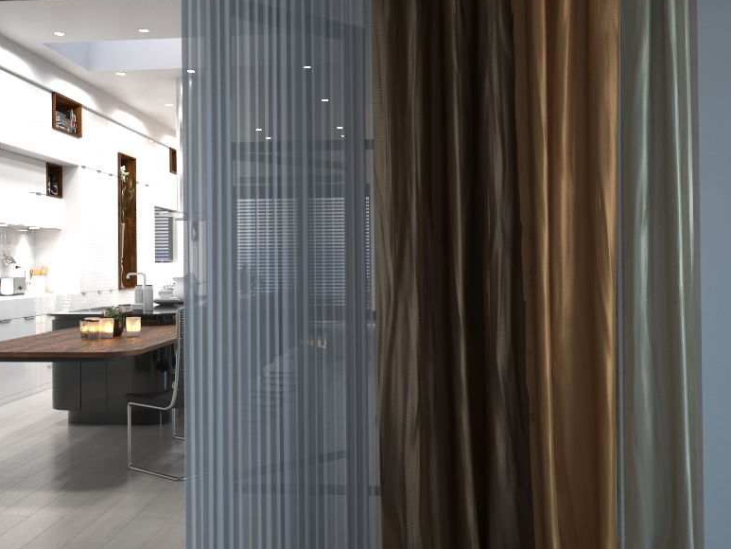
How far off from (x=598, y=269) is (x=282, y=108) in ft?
3.03

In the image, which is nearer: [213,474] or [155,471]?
[213,474]

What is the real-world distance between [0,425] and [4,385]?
3.64ft

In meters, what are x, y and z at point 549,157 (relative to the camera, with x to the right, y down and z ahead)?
(0.47, -0.30, 2.18)

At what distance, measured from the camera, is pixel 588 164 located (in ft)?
7.09

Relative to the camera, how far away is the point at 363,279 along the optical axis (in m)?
2.24

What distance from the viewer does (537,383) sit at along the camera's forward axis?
213cm

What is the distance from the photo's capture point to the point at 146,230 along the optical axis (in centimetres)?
1165

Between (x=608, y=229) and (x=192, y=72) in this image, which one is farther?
(x=192, y=72)

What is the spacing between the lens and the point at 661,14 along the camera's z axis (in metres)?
2.18

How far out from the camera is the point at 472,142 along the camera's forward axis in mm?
2192

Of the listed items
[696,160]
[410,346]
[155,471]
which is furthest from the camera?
[155,471]

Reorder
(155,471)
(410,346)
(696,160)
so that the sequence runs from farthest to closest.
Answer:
(155,471), (696,160), (410,346)

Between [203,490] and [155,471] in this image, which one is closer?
[203,490]

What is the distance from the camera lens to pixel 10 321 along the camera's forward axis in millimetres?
7667

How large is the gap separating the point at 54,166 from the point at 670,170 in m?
8.26

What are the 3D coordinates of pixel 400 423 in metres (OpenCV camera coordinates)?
(0.09, 0.37, 2.08)

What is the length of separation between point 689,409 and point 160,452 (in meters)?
4.14

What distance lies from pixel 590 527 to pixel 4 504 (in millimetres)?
3362

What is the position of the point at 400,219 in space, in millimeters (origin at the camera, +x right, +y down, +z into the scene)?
(87, -139, 2111)

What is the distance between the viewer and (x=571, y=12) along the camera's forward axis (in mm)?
2177

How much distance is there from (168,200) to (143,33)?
552 centimetres

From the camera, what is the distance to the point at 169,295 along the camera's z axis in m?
7.86
